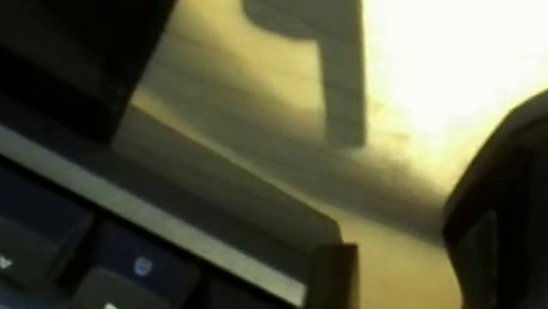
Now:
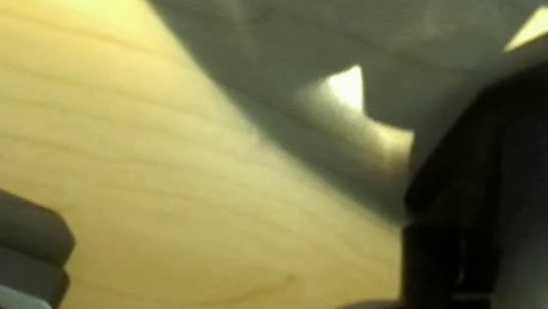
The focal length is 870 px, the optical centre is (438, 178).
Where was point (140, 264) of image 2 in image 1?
[392, 275]
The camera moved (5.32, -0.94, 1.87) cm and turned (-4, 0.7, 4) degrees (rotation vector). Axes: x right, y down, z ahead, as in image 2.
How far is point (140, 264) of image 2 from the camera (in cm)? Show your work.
In image 1: (392, 275)
Lens distortion: small
Corrected for the turn = (392, 275) rotated by (4, -0.7, -4) degrees = (386, 217)
Disparity in x = 386 - 140 = 246 px
Pixels from centre = 386 - 438 = -52 px
Depth = (focal length * move right - pixels from centre * move ahead) / disparity = (870 * 5.32 - (-52) * 1.87) / 246 = (4628.4 - (-97.24)) / 246 = 4725.64 / 246 = 19.2 cm
